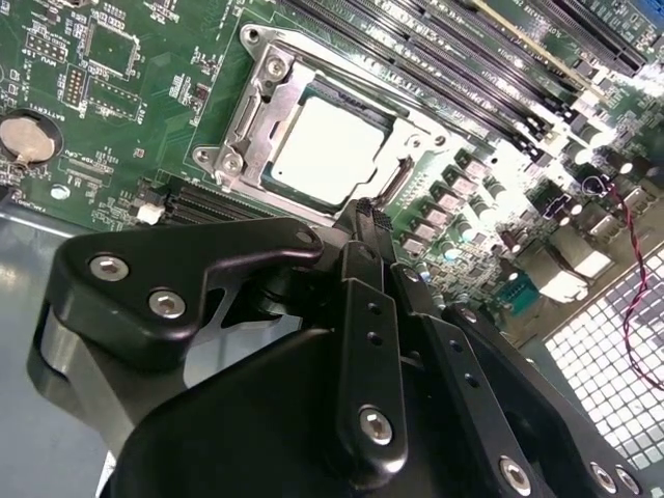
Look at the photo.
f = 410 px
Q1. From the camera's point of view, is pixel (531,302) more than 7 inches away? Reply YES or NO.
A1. YES

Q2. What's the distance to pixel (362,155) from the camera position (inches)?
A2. 7.3

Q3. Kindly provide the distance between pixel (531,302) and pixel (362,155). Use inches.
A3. 5.9

